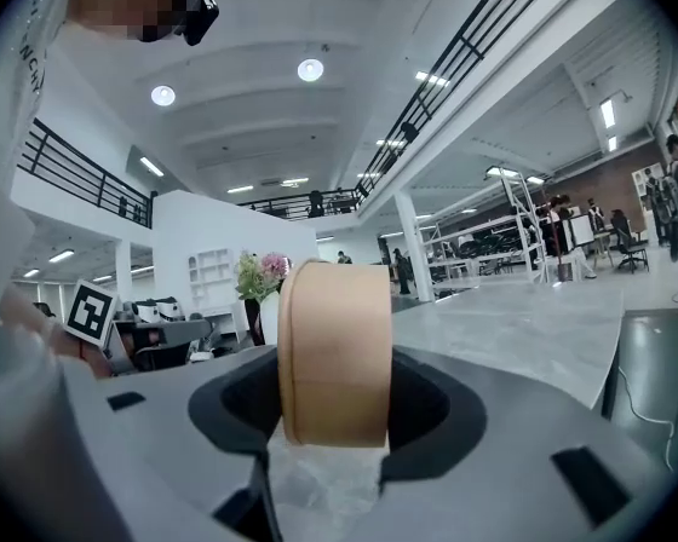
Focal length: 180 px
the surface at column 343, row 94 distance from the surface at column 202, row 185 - 6.34 m
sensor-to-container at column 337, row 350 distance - 0.10 m
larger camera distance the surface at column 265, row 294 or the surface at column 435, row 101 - the surface at column 435, row 101
